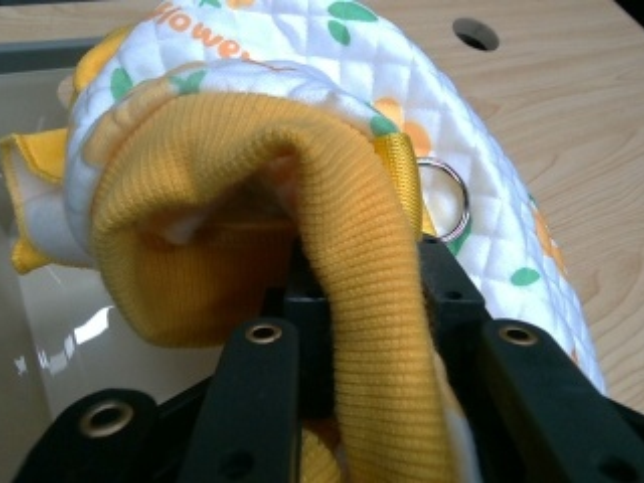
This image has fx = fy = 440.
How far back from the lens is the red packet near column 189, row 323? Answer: I don't see the red packet anywhere in the frame.
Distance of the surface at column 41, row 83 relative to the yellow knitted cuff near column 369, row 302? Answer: Around 0.183 metres.
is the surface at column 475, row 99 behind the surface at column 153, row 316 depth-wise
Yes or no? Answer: Yes.
